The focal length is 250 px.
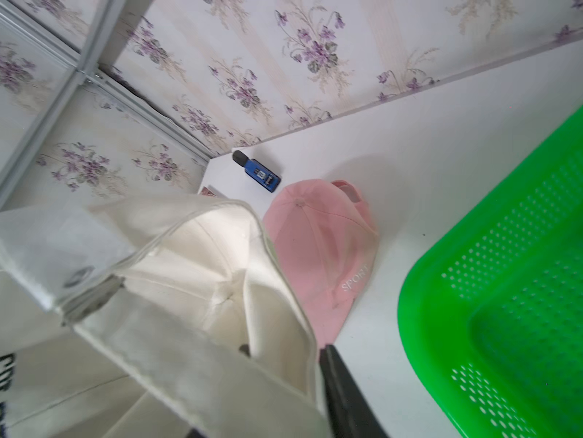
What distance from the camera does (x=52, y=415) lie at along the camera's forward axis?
12.8cm

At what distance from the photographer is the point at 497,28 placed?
343 millimetres

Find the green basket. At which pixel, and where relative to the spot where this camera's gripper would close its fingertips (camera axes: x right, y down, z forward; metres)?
[536, 265], offset (0.239, -0.008, 0.151)

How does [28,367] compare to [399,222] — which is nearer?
[28,367]

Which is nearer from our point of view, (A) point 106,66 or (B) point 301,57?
(B) point 301,57

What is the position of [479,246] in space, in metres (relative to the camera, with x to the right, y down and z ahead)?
(0.162, 0.022, 0.218)

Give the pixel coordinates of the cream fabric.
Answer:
(195,265)

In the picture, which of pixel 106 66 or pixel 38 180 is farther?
pixel 106 66

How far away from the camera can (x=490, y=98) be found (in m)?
0.340

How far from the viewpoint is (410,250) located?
1.086ft

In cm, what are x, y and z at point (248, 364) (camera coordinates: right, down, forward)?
(-1.3, 4.0, 7.2)

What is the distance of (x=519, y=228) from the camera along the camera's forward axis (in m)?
0.223

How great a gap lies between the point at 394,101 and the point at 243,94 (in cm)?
34.0

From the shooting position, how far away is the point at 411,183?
1.190 feet

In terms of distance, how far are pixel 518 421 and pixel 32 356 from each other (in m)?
0.336

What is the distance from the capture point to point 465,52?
376 millimetres

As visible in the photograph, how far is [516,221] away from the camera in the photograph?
21.6cm

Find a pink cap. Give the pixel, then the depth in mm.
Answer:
(320, 243), 315 mm

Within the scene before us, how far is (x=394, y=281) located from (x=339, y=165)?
22.0 cm

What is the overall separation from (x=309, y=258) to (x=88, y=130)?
27.07 inches
